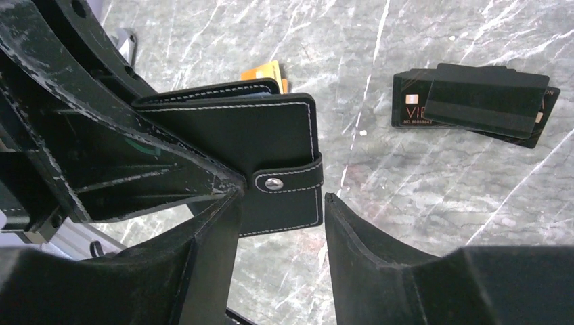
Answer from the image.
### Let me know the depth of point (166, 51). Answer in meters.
~0.446 m

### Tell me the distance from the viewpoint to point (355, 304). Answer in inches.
~3.1 in

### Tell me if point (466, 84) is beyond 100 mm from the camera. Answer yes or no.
yes

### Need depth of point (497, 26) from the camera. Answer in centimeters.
~26.3 cm

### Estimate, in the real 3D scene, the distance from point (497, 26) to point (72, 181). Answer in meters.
~0.341 m

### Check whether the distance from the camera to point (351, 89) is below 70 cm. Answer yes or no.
yes

